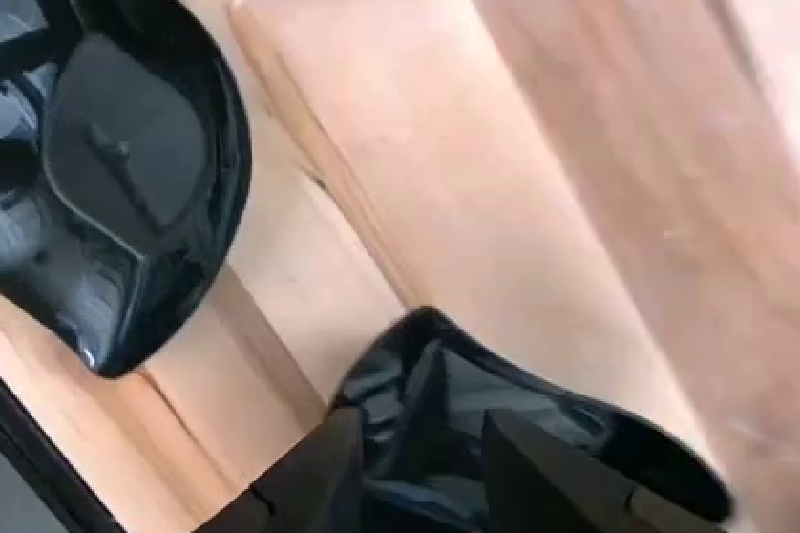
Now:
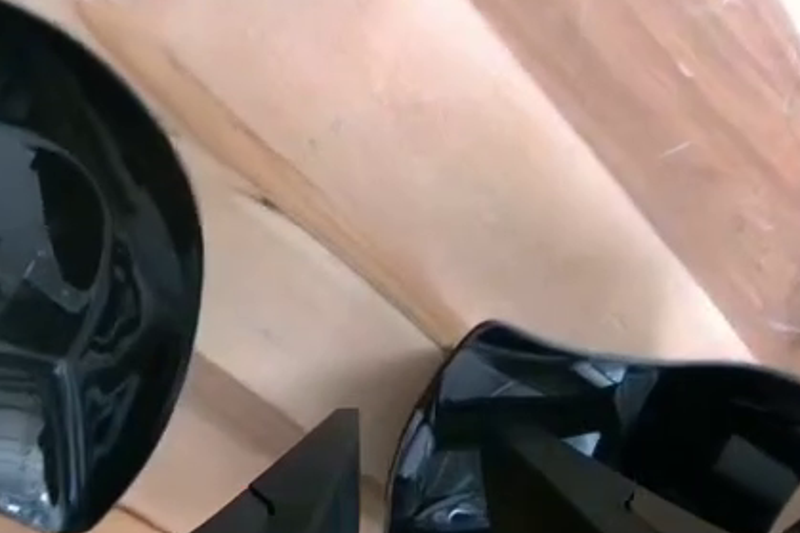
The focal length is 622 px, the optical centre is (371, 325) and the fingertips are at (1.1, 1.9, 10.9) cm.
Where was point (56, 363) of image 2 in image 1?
[139, 258]
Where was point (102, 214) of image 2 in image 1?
[205, 160]
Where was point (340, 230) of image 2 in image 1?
[368, 220]
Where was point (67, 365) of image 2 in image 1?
[145, 261]
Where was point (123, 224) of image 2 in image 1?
[216, 172]
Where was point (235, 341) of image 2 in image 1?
[268, 280]
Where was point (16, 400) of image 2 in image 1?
[105, 265]
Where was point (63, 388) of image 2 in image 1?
[138, 270]
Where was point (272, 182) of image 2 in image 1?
[327, 168]
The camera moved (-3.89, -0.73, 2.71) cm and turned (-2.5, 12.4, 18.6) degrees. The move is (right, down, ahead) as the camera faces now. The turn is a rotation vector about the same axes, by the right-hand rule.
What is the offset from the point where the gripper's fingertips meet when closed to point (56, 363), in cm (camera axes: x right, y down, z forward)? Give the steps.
In image 1: (139, 258)
Lens distortion: small
With the camera's turn undone = (139, 258) rotated by (2.5, -12.4, -18.6) degrees = (-45, 332)
Parallax in x = -45 - 56 = -101 px
Pixels from centre = -45 - 371 = -416 px
Depth = (focal length × move right - pixels from centre × move ahead) / parallax = (622 × (-3.89) - (-416) × 2.71) / (-101) = (-2419.58 - (-1127.36)) / (-101) = -1292.22 / (-101) = 12.8 cm
Right of the camera = (x - centre x) × depth / focal length = (56 - 371) × 12.8 / 622 = -6.5 cm
Down from the camera = (y - centre y) × depth / focal length = (363 - 325) × 12.8 / 622 = 0.8 cm
Offset = (right, down, depth) - fingertips = (-6.5, 0.8, 12.8) - (1.1, 1.9, 10.9) = (-7.6, -1.1, 1.9) cm
Between the fingers? no
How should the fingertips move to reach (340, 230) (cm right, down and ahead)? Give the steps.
In image 1: (368, 220)
Lens distortion: small
With the camera's turn undone = (368, 220) rotated by (2.5, -12.4, -18.6) degrees = (193, 218)
Parallax in x = 193 - 340 = -147 px
Pixels from centre = 193 - 371 = -178 px
Depth = (focal length × move right - pixels from centre × move ahead) / parallax = (622 × (-3.89) - (-178) × 2.71) / (-147) = (-2419.58 - (-482.38)) / (-147) = -1937.2 / (-147) = 13.2 cm
Right of the camera = (x - centre x) × depth / focal length = (340 - 371) × 13.2 / 622 = -0.7 cm
Down from the camera = (y - centre y) × depth / focal length = (230 - 325) × 13.2 / 622 = -2.0 cm
Offset = (right, down, depth) - fingertips = (-0.7, -2.0, 13.2) - (1.1, 1.9, 10.9) = (-1.8, -3.9, 2.3) cm
Between the fingers? no
